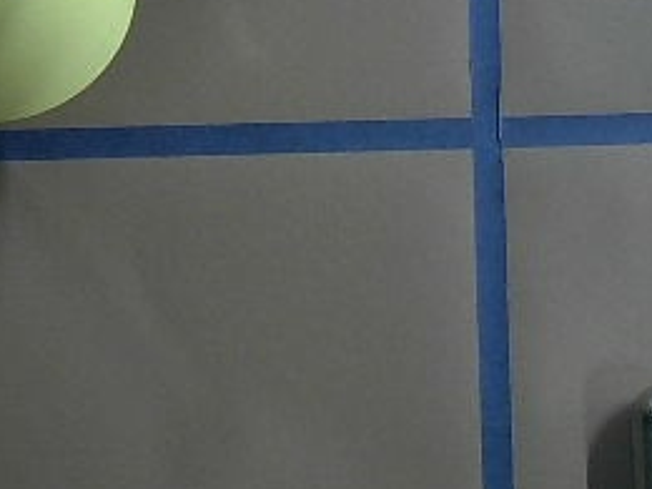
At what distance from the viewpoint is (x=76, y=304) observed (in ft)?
1.23

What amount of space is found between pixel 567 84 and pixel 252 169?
0.338 feet

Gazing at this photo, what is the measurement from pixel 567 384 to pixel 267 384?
0.10m

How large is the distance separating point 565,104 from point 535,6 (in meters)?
0.03

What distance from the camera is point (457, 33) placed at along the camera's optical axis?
0.37 meters

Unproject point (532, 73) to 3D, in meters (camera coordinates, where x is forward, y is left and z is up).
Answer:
(0.366, -0.065, 0.054)

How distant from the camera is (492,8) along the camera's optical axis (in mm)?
368

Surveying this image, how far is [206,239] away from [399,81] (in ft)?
0.26

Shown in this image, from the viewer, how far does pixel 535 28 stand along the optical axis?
0.37 metres

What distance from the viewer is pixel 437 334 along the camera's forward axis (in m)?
0.37

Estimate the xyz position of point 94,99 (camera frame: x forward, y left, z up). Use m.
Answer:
(0.377, 0.071, 0.045)

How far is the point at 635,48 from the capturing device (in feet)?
1.19

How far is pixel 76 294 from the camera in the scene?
375 millimetres

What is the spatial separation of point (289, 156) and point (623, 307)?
0.379ft

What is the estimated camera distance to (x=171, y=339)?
372mm

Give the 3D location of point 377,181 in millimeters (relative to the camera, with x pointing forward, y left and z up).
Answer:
(369, -16, 20)

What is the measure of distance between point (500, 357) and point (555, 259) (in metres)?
0.04

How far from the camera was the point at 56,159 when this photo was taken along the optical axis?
0.38 metres
